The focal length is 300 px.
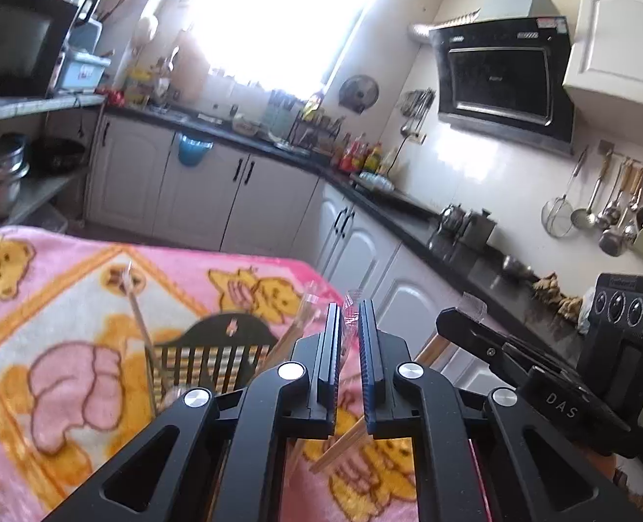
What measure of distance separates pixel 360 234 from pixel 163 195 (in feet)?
3.370

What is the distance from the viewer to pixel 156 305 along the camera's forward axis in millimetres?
449

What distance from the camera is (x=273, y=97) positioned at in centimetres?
181.7

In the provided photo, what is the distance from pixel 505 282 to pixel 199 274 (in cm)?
91.7

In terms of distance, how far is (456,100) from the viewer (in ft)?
4.502

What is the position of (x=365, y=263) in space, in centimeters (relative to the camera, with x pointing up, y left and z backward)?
(-0.8, -16.4, -113.4)

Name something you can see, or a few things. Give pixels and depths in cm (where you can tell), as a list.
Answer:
- black slotted utensil holder (213, 357): 28.9 cm
- pink cartoon blanket (51, 347)
- black counter (442, 234)

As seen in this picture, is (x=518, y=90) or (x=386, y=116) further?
(x=386, y=116)

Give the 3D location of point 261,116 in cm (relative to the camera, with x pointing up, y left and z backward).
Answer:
(96.4, 42.2, -185.0)

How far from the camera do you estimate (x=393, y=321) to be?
0.935 metres

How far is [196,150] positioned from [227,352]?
49.04 inches

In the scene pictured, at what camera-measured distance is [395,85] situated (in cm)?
199.4

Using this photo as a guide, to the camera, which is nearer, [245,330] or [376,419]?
[376,419]

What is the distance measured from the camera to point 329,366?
8.4 cm

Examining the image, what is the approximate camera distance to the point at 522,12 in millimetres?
754

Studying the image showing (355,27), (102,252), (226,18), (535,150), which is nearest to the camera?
(102,252)

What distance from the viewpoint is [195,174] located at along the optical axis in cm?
139.6

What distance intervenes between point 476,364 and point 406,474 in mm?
403
